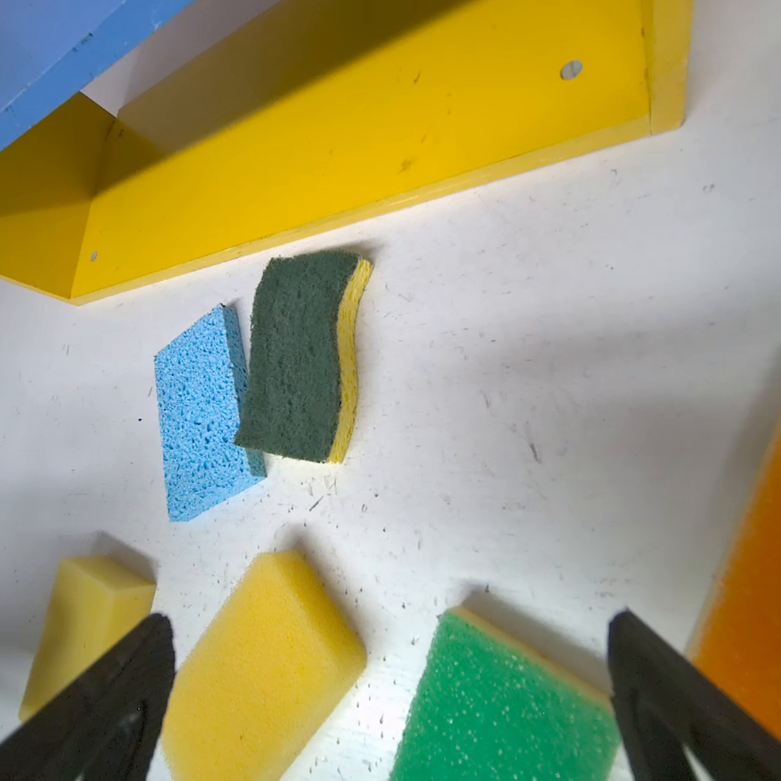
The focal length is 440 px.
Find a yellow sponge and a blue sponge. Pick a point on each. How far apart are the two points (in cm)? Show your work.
Yellow sponge: at (269, 671), depth ≈ 20.5 cm
Blue sponge: at (213, 470), depth ≈ 27.1 cm
Gap across the image ≈ 9.3 cm
Depth gap = 27.1 − 20.5 = 6.6 cm
Straight-line distance = √(gap across the image² + depth gap²) = √(9.3² + 6.6²) = 11.4 cm
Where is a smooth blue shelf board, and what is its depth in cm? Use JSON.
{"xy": [13, 55], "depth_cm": 21.2}
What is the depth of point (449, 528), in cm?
20.4
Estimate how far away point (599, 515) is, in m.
0.17
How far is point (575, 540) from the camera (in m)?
0.18
